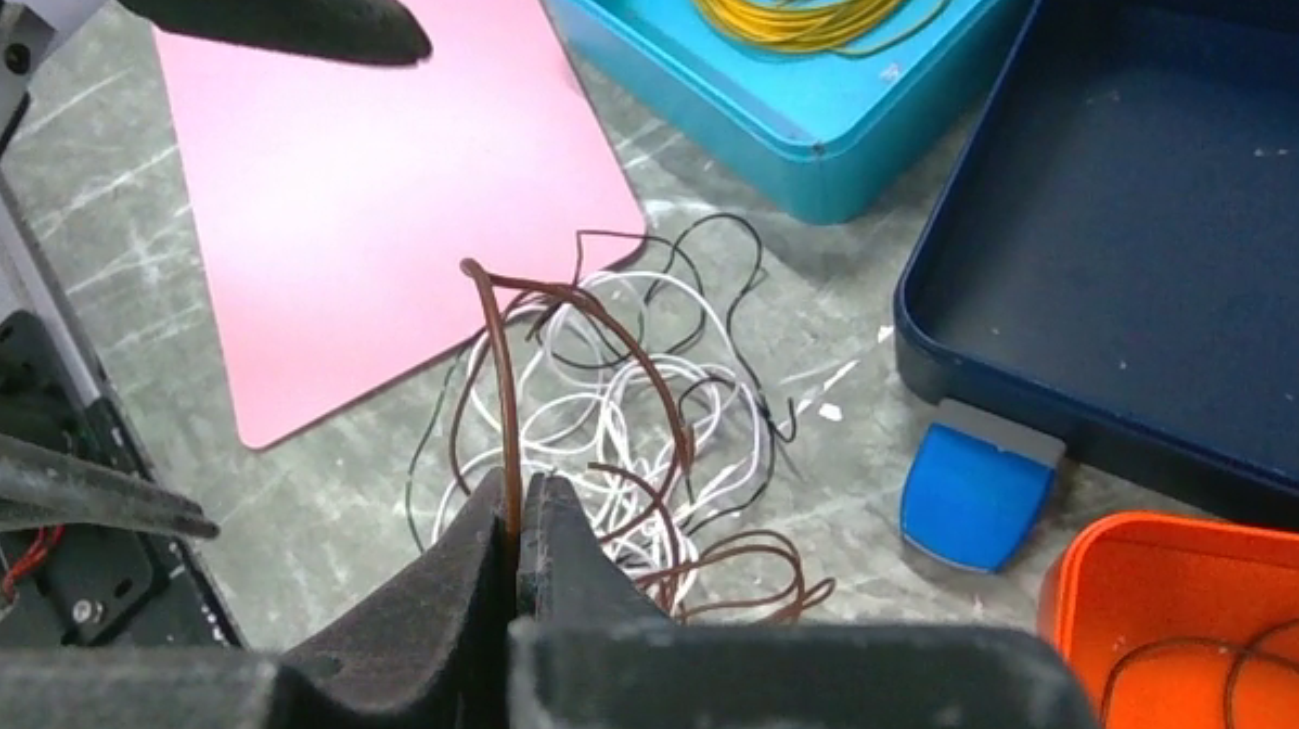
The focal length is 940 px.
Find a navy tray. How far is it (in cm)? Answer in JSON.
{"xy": [1185, 287], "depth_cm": 33.4}
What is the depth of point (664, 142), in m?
0.427
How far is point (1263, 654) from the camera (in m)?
0.290
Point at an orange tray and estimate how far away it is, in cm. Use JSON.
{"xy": [1161, 578], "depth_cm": 30.6}
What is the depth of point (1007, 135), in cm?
36.5
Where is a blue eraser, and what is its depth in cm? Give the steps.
Pixel: (981, 476)
Edges: (948, 563), (1003, 419)
Size in pixels = √((1003 − 948)² + (563 − 419)²) = 154 px
Actual size ≈ 5.2 cm
Distance from the camera = focal length × actual size ÷ size in pixels = 940 × 5.2 ÷ 154 = 31.7 cm
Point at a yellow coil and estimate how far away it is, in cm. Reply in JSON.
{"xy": [803, 20], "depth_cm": 40.9}
